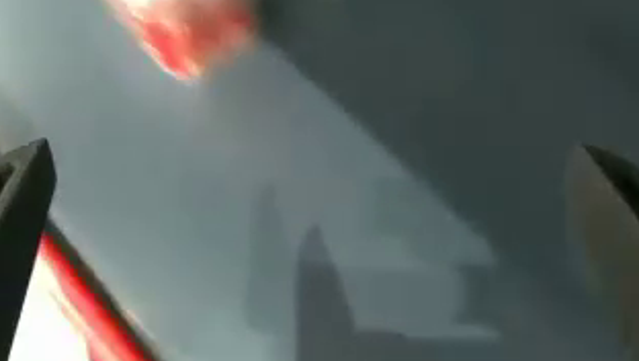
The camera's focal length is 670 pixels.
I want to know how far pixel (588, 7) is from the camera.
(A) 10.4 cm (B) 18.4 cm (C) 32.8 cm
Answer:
C
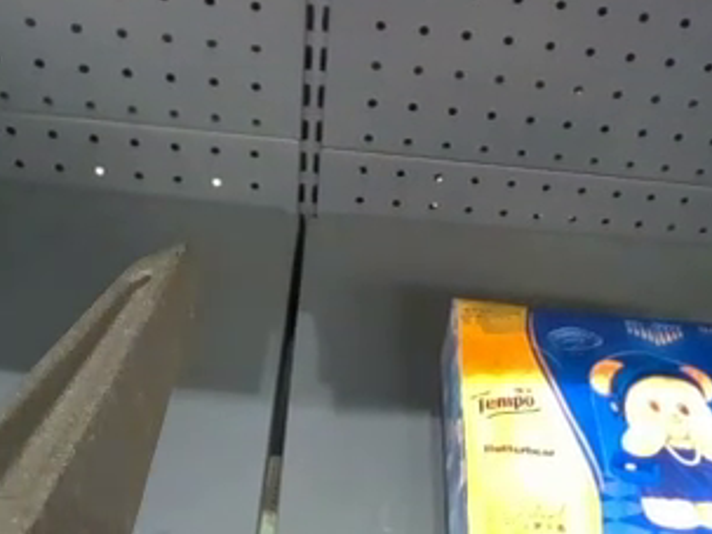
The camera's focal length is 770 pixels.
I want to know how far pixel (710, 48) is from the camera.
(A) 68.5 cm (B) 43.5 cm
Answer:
B
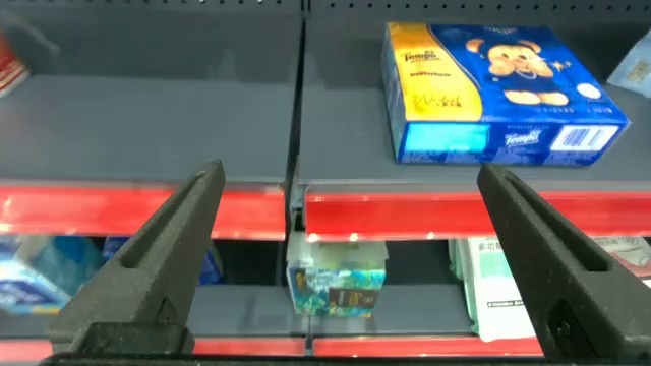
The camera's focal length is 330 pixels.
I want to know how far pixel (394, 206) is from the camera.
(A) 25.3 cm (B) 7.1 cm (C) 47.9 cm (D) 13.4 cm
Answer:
A
